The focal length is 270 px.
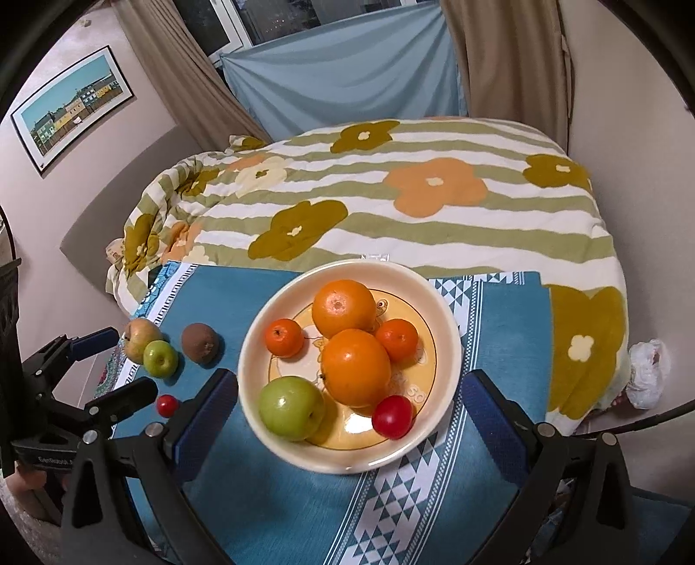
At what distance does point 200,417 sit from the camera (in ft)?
0.235

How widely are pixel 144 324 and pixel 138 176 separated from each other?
133.5cm

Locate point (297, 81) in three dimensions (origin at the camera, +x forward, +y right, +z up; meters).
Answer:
(1.099, -0.283, 1.199)

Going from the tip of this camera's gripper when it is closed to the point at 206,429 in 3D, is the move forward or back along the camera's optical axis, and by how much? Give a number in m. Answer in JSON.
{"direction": "back", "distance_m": 0.056}

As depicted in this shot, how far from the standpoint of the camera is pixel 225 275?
0.391 meters

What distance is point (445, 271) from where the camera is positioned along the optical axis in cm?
49.7

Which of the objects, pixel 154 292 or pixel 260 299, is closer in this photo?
pixel 260 299

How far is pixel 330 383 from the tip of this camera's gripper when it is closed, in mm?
66

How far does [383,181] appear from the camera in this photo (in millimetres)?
714

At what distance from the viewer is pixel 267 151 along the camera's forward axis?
3.690 feet

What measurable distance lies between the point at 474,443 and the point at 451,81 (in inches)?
56.91

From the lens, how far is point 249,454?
8.53 inches

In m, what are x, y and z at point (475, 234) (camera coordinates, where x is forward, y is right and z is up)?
(0.522, 0.276, 0.136)

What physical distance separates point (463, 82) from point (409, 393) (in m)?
1.323

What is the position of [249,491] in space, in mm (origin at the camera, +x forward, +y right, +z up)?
(193, -95, -186)

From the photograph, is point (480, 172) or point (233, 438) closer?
point (233, 438)

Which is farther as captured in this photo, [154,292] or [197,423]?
[154,292]

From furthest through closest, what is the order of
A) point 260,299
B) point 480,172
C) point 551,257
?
point 480,172 → point 551,257 → point 260,299

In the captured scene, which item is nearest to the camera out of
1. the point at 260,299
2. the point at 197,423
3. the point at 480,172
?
the point at 197,423

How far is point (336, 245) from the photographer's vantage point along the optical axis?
2.008 ft

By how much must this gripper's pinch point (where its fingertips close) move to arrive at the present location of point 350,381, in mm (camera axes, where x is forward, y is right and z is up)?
(49, 0, -22)

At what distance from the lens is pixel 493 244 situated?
0.491 metres

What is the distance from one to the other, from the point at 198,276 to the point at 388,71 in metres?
1.308

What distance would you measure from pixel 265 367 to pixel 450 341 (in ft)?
0.584

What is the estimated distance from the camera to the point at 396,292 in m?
0.261

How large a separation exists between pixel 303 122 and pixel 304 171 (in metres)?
0.712

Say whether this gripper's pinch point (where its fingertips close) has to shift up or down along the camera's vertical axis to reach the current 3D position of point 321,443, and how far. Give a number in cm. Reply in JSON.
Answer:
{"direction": "down", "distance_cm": 8.7}
